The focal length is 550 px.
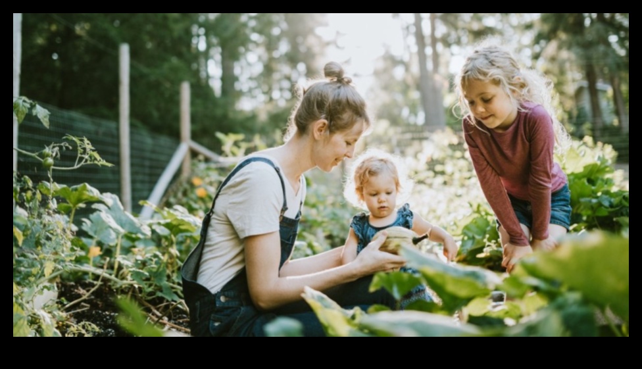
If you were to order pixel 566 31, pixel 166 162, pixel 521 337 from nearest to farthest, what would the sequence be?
pixel 521 337, pixel 166 162, pixel 566 31

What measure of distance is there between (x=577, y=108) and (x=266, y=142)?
44.4 feet

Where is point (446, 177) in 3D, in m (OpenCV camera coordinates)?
(1.27, -0.07, 5.56)

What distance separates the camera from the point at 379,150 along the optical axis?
8.62 feet

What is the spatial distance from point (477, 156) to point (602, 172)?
1.21m

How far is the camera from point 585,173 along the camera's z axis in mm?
3227

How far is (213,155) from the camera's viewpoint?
24.1ft

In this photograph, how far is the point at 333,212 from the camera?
17.2ft

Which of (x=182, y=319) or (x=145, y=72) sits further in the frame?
(x=145, y=72)

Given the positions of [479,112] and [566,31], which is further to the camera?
[566,31]

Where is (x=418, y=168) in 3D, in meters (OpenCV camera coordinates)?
(1.05, -0.17, 5.91)

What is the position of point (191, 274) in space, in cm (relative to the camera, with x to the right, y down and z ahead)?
(-44, 31, 187)

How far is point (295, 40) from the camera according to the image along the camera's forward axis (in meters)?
21.3

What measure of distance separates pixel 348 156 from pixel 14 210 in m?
1.17

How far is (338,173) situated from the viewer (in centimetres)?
898

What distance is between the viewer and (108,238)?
255 cm

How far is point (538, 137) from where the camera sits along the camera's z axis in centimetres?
233

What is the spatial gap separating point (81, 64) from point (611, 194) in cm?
1402

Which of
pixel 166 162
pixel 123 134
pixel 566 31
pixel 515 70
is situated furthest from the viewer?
pixel 566 31

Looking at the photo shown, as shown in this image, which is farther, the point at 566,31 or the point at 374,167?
the point at 566,31

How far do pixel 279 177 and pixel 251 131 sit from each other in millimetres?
14764

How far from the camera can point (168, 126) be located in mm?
15000

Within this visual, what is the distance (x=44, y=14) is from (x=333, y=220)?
1140 cm
